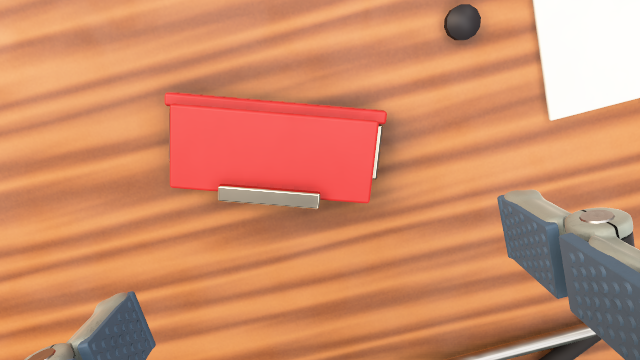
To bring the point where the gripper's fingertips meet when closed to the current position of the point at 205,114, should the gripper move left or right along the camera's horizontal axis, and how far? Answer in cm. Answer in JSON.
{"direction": "left", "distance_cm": 6.5}

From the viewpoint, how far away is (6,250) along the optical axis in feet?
0.97

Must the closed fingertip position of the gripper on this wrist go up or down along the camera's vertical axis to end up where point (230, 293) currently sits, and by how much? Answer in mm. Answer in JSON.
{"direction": "down", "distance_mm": 43}

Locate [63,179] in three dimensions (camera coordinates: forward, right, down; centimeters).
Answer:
(28.4, -16.4, 0.0)

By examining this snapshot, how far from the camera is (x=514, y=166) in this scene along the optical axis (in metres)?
0.28

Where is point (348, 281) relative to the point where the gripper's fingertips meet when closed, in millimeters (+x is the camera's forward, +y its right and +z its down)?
(135, 20, 34)

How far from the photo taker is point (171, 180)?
262 millimetres

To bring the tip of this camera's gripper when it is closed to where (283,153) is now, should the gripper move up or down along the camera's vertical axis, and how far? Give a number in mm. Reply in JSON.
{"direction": "up", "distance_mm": 50}

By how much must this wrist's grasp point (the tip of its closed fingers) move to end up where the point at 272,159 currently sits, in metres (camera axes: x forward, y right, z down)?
(0.092, -0.028, -0.047)

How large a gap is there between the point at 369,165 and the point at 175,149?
0.11 meters

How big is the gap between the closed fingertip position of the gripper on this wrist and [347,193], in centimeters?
10.2

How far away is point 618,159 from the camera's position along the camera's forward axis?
0.28 m

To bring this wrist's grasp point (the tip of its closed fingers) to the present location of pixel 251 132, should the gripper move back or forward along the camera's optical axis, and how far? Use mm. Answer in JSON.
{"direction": "forward", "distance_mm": 88}

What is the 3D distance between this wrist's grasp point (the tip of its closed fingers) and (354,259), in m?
0.13

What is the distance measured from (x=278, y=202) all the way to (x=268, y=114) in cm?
5.1

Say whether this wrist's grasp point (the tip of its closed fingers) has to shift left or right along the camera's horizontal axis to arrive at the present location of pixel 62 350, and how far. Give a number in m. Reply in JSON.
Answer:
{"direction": "left", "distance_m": 0.077}

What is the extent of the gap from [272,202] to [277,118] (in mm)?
49

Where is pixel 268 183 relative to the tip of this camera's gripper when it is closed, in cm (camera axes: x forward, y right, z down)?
(9.6, -3.0, -3.3)

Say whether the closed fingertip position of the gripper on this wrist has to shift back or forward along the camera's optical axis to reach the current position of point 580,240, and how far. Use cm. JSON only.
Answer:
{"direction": "back", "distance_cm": 5.2}

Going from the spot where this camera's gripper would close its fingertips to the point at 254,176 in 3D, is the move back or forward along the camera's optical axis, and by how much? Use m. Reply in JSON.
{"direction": "forward", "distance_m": 0.095}
